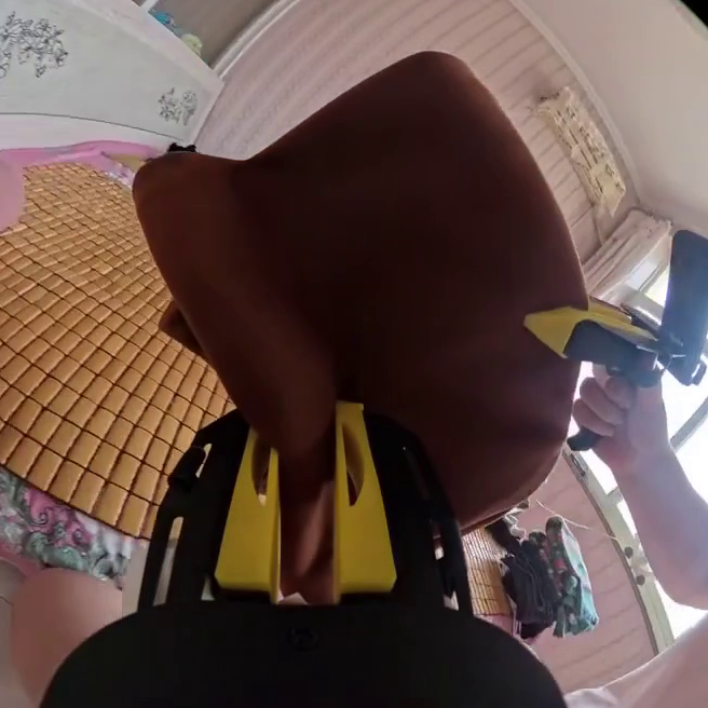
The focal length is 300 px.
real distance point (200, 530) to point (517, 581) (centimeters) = 108
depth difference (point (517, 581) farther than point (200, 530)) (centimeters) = 65
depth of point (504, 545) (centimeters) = 92
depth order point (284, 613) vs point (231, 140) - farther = point (231, 140)
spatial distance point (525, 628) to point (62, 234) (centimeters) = 157
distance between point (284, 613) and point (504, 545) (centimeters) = 124
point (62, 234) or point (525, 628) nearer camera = point (62, 234)
